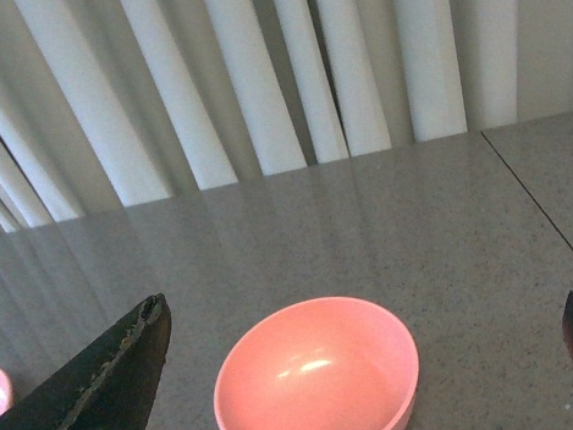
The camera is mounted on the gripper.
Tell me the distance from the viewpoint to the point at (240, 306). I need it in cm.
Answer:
The camera is 48.4 cm from the point at (240, 306).
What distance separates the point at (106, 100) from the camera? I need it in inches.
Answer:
26.2 in or so.
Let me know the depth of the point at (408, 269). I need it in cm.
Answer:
It's roughly 46.1 cm from the lens.
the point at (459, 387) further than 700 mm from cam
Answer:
No.
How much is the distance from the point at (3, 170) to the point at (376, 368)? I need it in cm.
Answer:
Roughly 62.2 cm in a straight line.
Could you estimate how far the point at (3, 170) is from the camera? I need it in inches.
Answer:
About 28.3 in.
